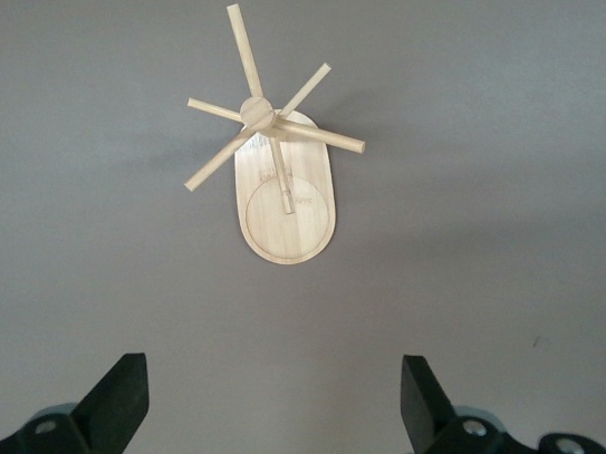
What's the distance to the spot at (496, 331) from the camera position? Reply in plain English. About 65 centimeters.
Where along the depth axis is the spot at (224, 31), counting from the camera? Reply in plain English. That's 58 centimeters.
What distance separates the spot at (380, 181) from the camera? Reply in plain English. The depth is 62 centimeters.
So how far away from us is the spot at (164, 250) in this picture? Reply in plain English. It's roughly 63 centimeters from the lens.
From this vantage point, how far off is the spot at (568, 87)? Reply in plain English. I'd estimate 60 centimeters.
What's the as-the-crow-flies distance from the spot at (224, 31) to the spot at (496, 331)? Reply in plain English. About 59 centimeters, straight-line.
